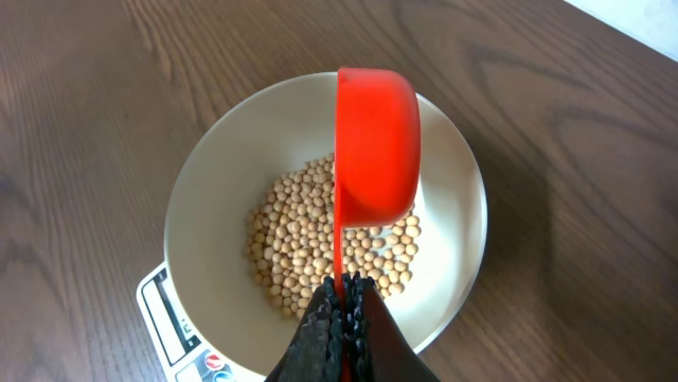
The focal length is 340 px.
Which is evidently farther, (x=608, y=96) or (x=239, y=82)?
(x=239, y=82)

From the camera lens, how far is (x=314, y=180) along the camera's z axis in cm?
24.5

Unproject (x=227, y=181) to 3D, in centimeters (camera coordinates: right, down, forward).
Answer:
(-7.1, -0.5, 22.4)

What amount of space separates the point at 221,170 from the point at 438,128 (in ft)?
0.437

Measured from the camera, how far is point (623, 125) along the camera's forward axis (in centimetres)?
26.6

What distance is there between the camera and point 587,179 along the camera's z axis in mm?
255

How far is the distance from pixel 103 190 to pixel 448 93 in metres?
0.341

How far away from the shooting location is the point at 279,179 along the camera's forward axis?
25.0cm

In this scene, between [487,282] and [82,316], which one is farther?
[82,316]

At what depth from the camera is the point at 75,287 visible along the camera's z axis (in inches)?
11.79

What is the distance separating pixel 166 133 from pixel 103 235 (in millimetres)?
113

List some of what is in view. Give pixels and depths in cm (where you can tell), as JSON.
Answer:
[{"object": "bowl", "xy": [212, 202], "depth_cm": 21.5}, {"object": "red scoop", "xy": [373, 143]}]

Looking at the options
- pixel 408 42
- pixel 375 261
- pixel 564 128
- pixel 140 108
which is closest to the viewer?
pixel 375 261

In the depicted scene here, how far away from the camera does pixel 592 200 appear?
0.816 ft

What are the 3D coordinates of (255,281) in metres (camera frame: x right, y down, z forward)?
(-0.052, 0.060, 0.224)

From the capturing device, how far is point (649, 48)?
28.7cm

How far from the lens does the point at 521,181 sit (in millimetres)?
263

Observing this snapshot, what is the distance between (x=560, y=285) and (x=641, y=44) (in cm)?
22.5
